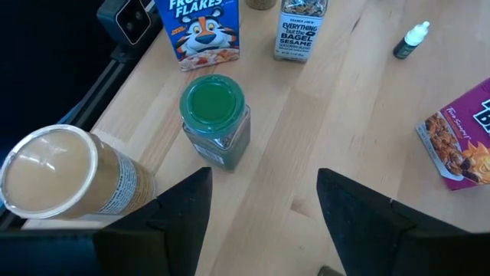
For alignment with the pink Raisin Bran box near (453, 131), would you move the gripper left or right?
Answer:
Right, judging by the image.
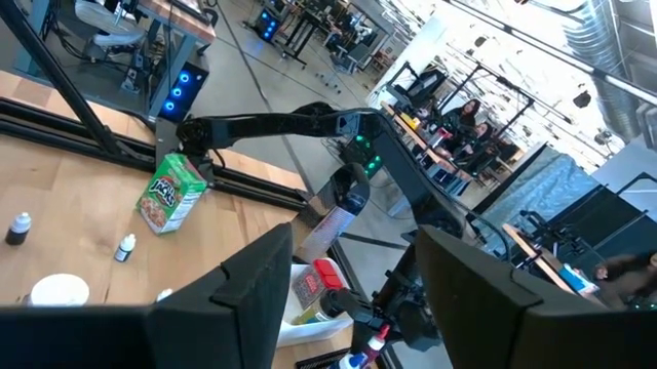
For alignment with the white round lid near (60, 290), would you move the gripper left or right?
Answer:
Left, judging by the image.
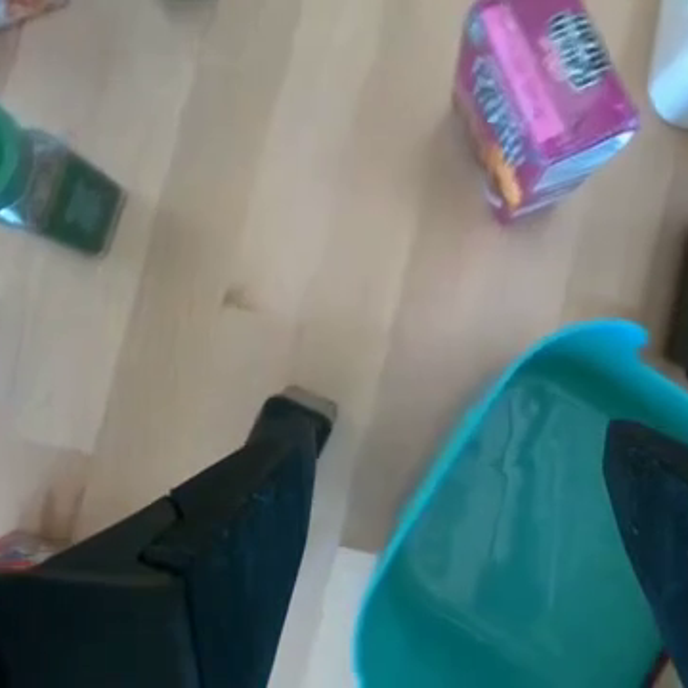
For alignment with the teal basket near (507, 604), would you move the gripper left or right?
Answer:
Right, judging by the image.
